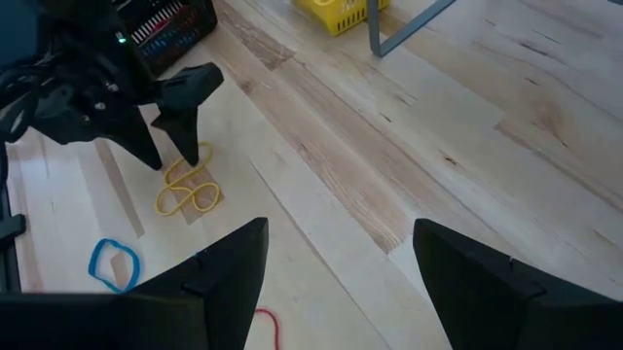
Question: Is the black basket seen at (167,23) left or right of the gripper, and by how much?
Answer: 7.8 inches to the left

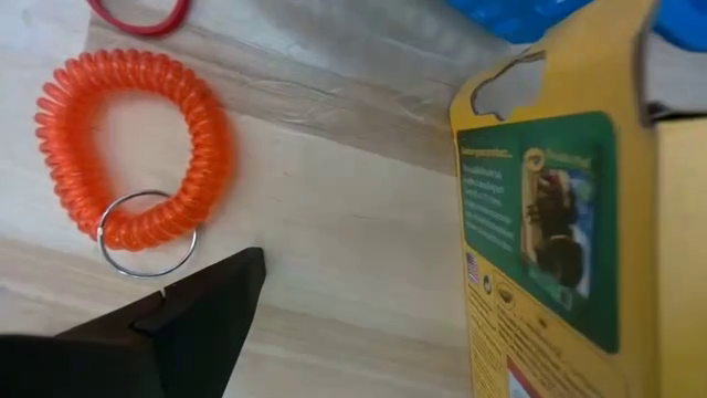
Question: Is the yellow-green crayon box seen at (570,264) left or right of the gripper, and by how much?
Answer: 1.0 inches to the right

